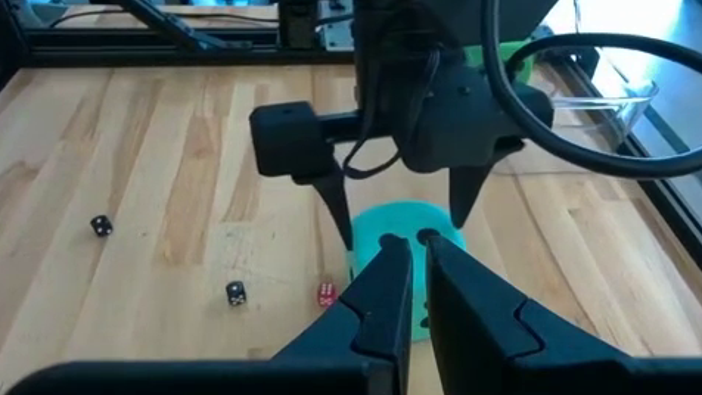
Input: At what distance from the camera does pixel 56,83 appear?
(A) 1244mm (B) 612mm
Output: (B)
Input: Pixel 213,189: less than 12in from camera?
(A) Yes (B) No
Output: (B)
